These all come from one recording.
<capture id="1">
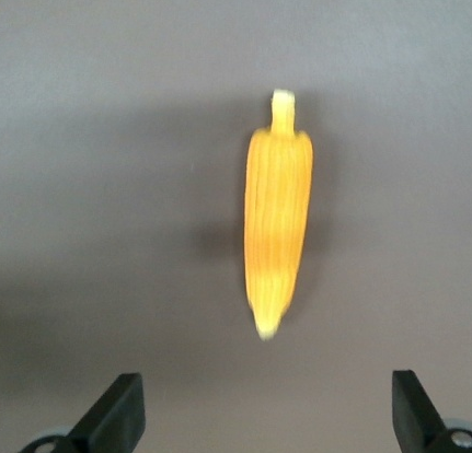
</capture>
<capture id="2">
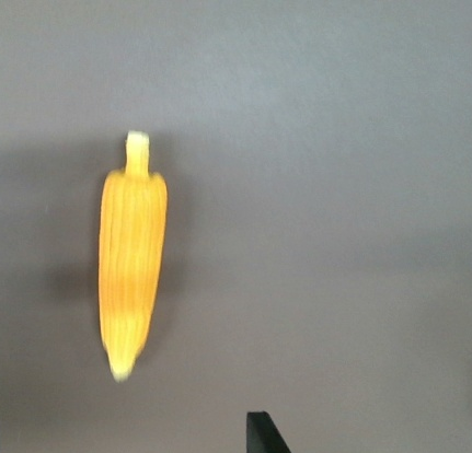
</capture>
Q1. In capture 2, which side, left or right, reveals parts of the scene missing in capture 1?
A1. Right.

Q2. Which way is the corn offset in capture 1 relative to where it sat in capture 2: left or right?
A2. Right.

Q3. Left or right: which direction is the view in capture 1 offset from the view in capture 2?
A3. Left.

